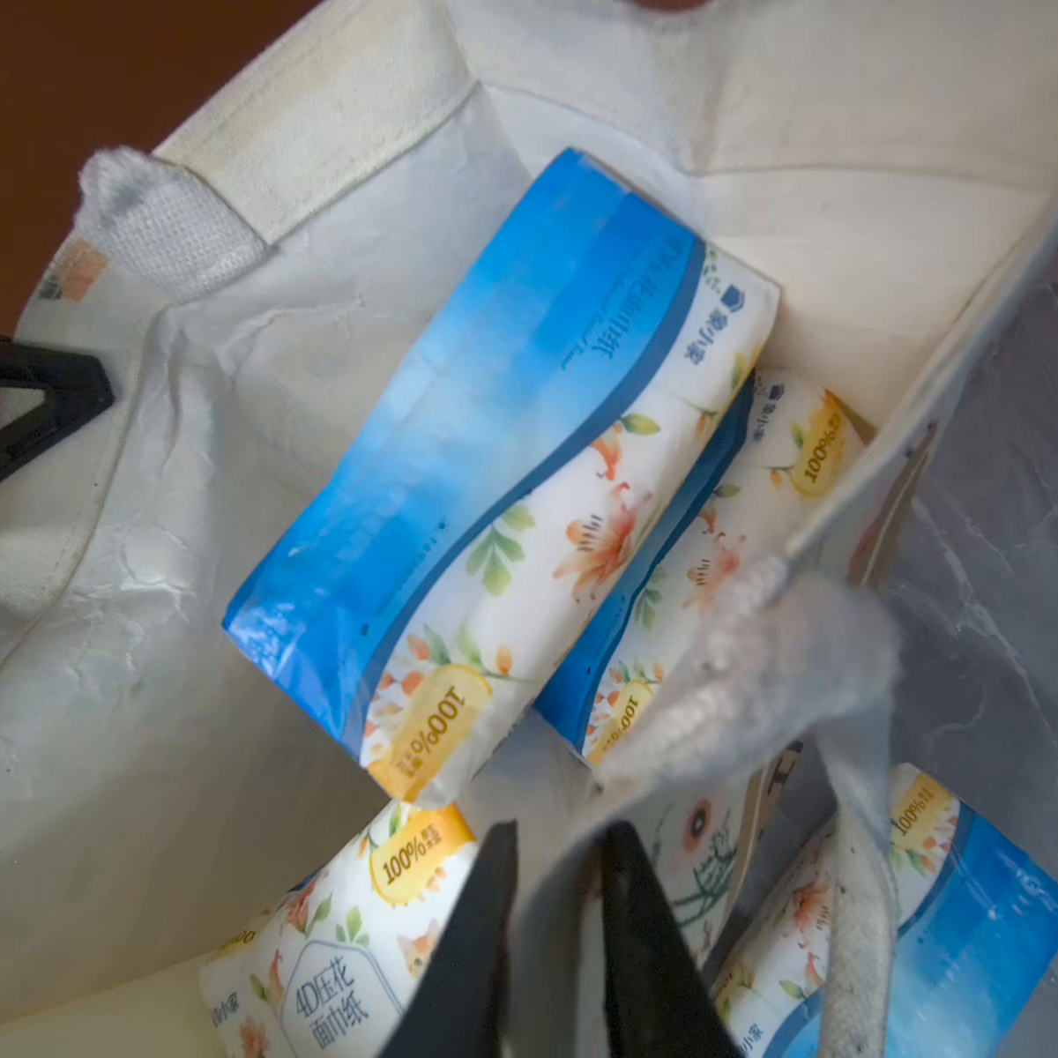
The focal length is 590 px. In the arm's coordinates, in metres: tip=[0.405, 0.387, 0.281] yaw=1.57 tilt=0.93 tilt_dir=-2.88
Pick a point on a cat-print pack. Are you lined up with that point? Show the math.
Cat-print pack: at (309, 982)
Where the gripper would land if lowered vertically: (720, 822)
Offset right in the picture ~ -0.105 m
Offset up in the picture ~ -0.039 m
Picture right, in the arm's axes = (cos(yaw), sin(yaw)) = (cos(1.57), sin(1.57)) = (0.001, 1.000)
Picture up, in the arm's axes = (-sin(yaw), cos(yaw)) = (-1.000, 0.001)
Move = offset right * picture right + offset up * picture up = -0.105 * (0.001, 1.000) + (-0.039) * (-1.000, 0.001) = (0.039, -0.105) m
Goal = tip + move = (0.405, 0.387) + (0.039, -0.105) = (0.444, 0.282) m
Length of the move = sqrt(0.039**2 + (-0.105)**2) = 0.112 m
Lined up (within 0.02 m)? 0.112 >= 0.02, so no
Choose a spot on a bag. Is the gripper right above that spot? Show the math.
Bag: at (57, 795)
Where the gripper would land if lowered vertically: (720, 822)
Offset right in the picture ~ -0.180 m
Offset up in the picture ~ 0.007 m
Picture right, in the arm's axes = (cos(yaw), sin(yaw)) = (cos(1.57), sin(1.57)) = (0.001, 1.000)
Picture up, in the arm's axes = (-sin(yaw), cos(yaw)) = (-1.000, 0.001)
Move = offset right * picture right + offset up * picture up = -0.180 * (0.001, 1.000) + 0.007 * (-1.000, 0.001) = (-0.007, -0.180) m
Goal = tip + move = (0.405, 0.387) + (-0.007, -0.180) = (0.398, 0.207) m
Length of the move = sqrt((-0.007)**2 + (-0.180)**2) = 0.180 m
Lined up (within 0.02 m)? 0.180 >= 0.02, so no
